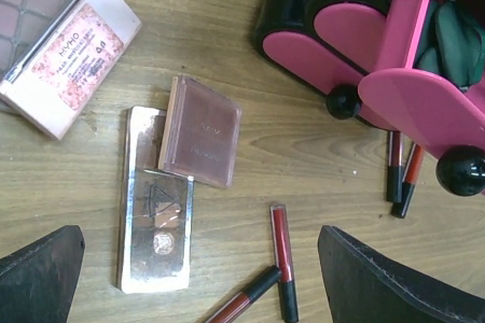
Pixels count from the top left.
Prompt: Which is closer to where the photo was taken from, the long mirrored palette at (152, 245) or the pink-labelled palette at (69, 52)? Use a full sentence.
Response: The long mirrored palette at (152, 245) and the pink-labelled palette at (69, 52) differ in depth, and the closer of them is the pink-labelled palette.

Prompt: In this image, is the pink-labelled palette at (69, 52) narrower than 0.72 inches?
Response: Nope.

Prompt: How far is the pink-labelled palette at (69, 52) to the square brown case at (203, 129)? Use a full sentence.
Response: A straight line from the pink-labelled palette at (69, 52) to the square brown case at (203, 129) would be 4 inches long.

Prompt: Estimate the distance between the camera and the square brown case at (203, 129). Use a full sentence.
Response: The distance from the camera to the square brown case at (203, 129) comes out to 12 inches.

